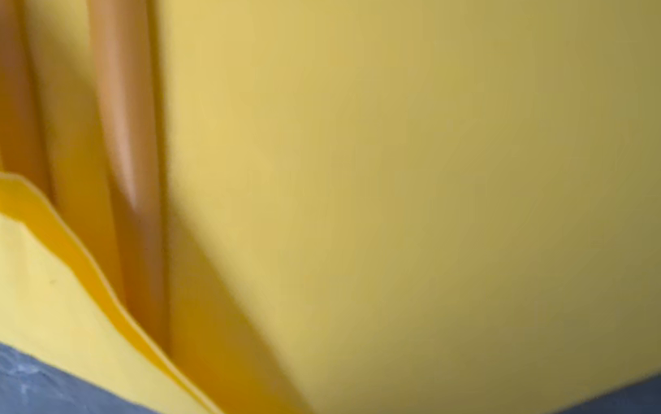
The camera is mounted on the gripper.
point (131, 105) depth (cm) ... 7.3
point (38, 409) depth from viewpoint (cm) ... 12.0
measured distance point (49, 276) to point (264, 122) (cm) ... 4.3
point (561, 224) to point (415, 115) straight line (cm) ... 2.0
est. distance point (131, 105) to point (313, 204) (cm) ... 2.9
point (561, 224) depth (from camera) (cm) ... 7.0
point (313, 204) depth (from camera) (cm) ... 7.6
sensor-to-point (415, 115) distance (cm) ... 6.8
